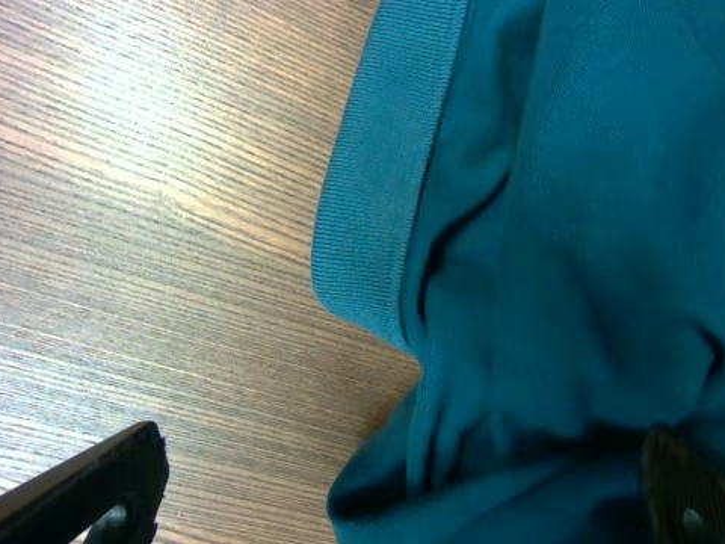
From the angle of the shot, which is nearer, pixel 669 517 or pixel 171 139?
pixel 669 517

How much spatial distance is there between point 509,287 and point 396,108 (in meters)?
0.072

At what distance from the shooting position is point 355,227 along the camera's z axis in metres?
0.163

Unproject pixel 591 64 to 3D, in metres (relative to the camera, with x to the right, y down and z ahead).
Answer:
(0.070, -0.064, 0.144)

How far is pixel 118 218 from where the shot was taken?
194mm

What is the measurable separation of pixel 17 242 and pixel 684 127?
0.782 ft

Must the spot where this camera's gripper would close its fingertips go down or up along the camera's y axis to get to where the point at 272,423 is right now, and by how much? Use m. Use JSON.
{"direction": "down", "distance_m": 0.029}

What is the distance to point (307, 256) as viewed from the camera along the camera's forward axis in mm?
198

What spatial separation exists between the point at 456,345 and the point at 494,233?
4.6 cm

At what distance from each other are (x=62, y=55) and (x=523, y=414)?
8.12 inches

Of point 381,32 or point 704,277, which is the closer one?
point 704,277

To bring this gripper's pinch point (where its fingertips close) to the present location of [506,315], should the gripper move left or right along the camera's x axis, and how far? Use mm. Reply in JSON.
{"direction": "right", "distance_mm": 39}

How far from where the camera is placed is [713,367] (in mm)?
144

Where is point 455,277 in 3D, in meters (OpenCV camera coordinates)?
(0.035, 0.002, 0.183)

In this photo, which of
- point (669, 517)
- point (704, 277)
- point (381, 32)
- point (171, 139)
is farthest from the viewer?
point (171, 139)

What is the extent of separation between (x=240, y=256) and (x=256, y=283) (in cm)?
1.2

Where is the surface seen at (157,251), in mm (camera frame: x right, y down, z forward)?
(-78, -8, 196)

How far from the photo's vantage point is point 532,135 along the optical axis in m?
0.147

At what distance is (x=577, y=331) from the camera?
15.0 cm

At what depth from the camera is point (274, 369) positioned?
0.665ft

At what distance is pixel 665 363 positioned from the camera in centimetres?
14.4

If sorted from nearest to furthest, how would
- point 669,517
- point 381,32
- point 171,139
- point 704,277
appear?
point 669,517, point 704,277, point 381,32, point 171,139

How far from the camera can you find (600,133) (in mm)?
144

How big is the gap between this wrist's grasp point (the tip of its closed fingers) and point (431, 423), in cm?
8.3

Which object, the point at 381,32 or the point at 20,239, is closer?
the point at 381,32

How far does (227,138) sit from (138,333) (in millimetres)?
83

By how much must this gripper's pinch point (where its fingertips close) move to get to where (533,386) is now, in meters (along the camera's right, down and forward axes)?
(0.048, 0.003, 0.060)
